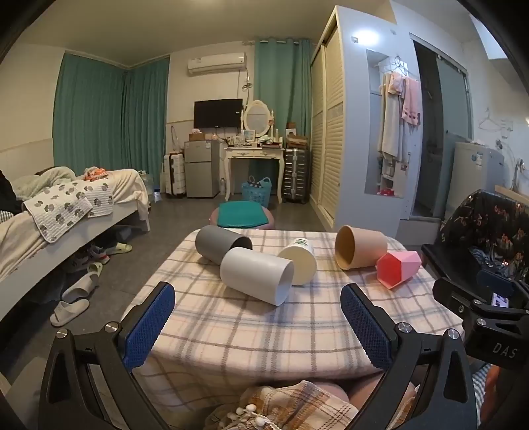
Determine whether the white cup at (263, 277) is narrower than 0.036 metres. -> No
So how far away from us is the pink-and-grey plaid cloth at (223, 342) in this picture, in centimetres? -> The depth is 22.5 centimetres.
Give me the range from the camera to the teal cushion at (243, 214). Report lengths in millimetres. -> 796 millimetres, roughly.
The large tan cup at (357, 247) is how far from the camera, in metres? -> Close to 0.333 metres.
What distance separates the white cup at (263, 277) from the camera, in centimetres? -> Maybe 27.1 centimetres.
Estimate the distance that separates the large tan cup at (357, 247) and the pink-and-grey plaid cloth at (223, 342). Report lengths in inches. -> Somewhere around 10.6 inches.
